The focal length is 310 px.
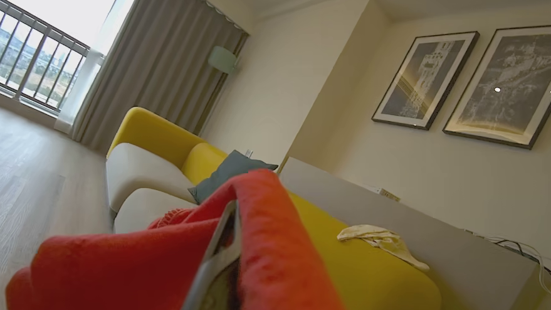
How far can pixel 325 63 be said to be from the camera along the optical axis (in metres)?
2.197

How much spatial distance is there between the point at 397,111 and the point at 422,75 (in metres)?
0.239

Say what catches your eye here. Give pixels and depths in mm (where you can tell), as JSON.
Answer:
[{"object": "yellow sofa", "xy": [367, 290], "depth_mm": 985}, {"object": "plain red garment", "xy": [111, 302]}]

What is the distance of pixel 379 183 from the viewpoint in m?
1.743

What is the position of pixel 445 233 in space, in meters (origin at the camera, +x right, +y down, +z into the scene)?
(0.598, 0.277, 1.147)

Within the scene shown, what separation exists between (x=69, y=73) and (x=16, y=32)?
527 mm

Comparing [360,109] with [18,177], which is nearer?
[18,177]

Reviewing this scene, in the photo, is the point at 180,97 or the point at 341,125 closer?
the point at 341,125

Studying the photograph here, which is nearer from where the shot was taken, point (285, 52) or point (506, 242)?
point (506, 242)

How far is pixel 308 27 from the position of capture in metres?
2.614

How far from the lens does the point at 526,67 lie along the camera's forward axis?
4.704 ft

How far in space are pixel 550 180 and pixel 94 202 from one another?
2175 millimetres

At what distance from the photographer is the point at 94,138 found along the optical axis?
9.658 ft

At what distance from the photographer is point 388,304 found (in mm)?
934

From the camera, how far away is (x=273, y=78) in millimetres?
2689

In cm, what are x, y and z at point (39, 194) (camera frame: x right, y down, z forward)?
(-124.1, 20.7, 152.2)

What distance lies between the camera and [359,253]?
109.6 centimetres

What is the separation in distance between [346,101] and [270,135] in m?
0.591
